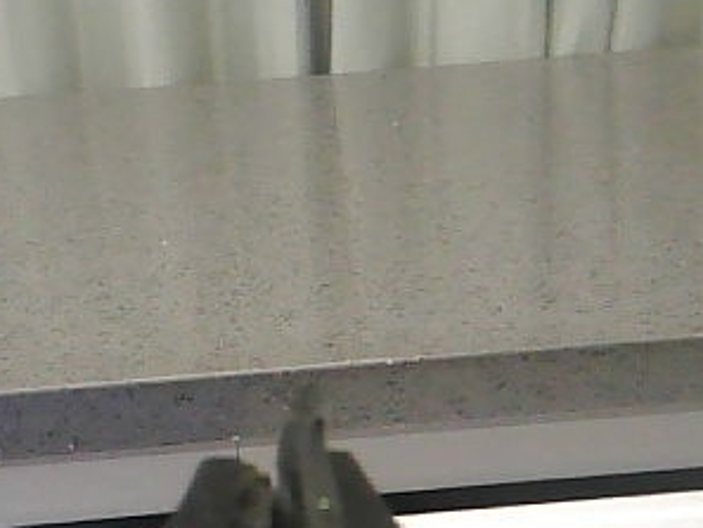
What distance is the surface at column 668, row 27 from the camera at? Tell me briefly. Depth: 1224 mm.
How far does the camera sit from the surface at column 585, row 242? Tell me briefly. About 730 mm.
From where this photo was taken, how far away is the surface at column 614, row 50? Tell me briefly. Maybe 1214 mm.
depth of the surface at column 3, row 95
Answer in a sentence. The camera is 1157 mm from the surface at column 3, row 95.
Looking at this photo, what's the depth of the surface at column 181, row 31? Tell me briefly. Roughly 1163 mm from the viewpoint.
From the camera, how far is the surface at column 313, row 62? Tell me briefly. Around 1201 mm.
